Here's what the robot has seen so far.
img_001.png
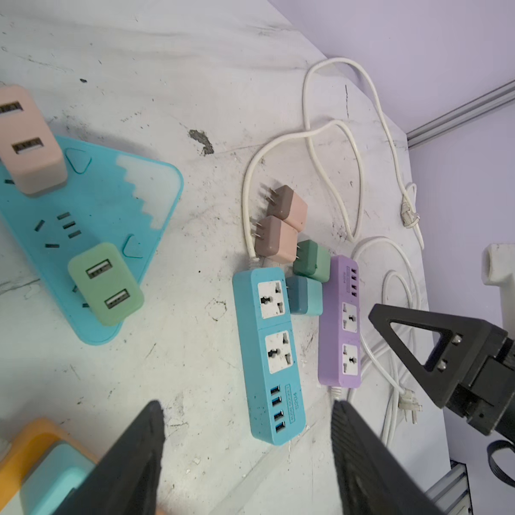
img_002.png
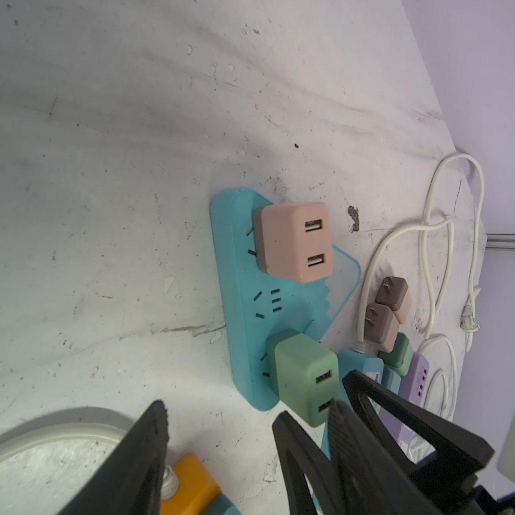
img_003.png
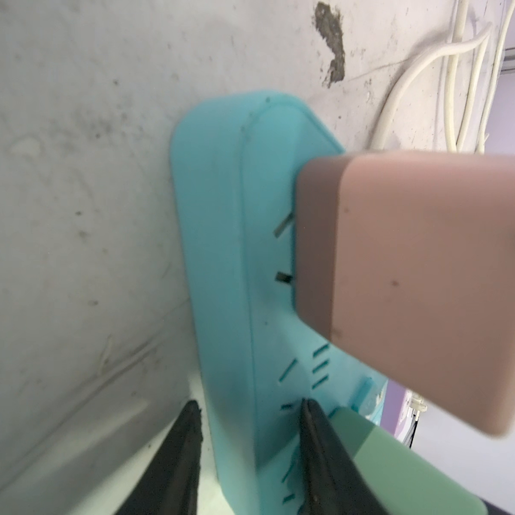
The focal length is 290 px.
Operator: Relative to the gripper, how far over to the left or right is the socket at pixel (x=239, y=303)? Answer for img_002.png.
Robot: 0.007 meters to the left.
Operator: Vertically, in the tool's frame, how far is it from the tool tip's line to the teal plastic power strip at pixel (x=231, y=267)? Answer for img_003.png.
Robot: 0.054 meters up.
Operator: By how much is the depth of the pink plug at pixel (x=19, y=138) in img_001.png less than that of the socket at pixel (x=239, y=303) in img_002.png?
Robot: 0.049 meters.
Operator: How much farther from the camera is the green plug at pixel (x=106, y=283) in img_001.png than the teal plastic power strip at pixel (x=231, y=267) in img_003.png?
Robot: 0.089 meters.
